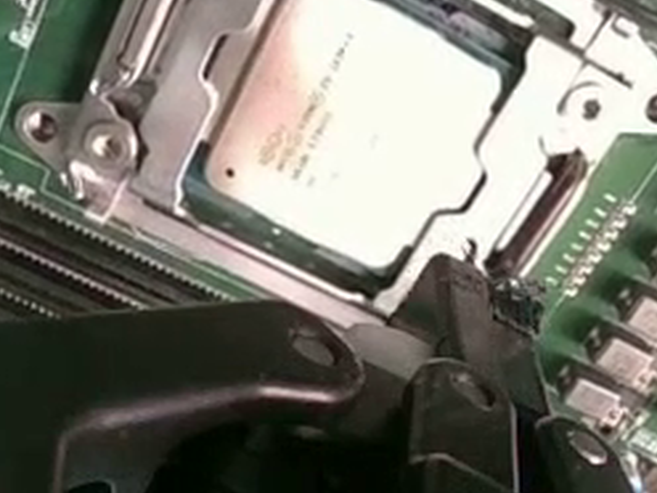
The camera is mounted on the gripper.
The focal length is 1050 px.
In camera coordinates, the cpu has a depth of 7.0 inches.
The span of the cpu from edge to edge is 1.7 inches.
